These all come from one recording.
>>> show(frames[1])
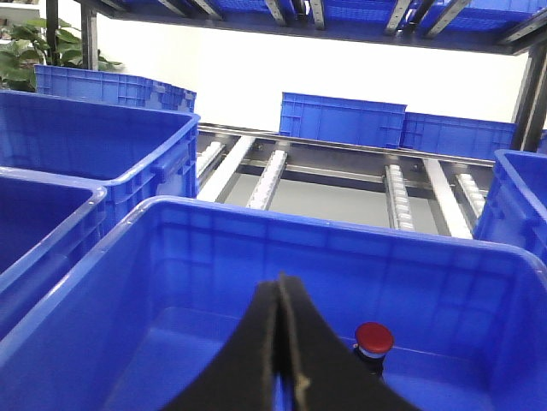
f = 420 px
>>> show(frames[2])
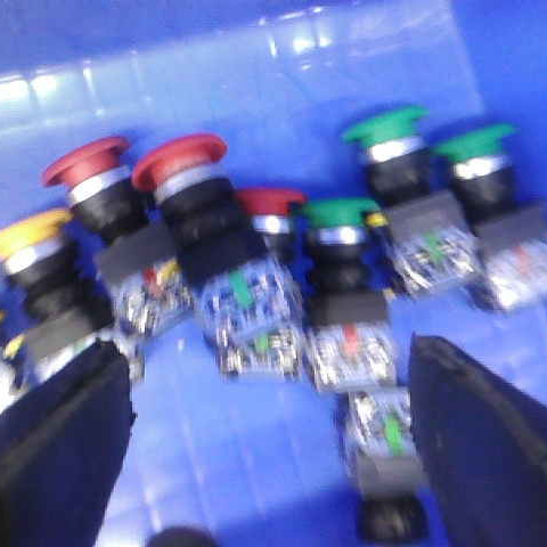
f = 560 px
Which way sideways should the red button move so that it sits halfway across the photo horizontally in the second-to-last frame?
left
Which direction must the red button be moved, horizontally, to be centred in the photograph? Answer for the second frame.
right
